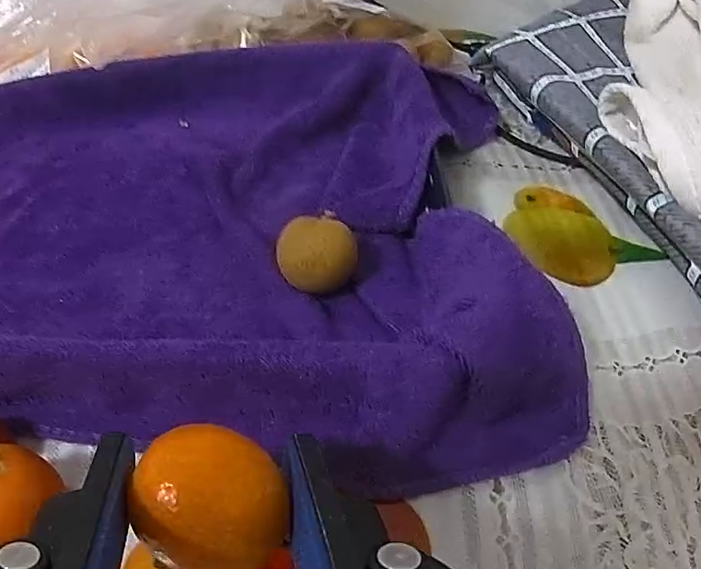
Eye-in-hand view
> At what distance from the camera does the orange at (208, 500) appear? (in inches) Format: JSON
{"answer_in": 3.7}
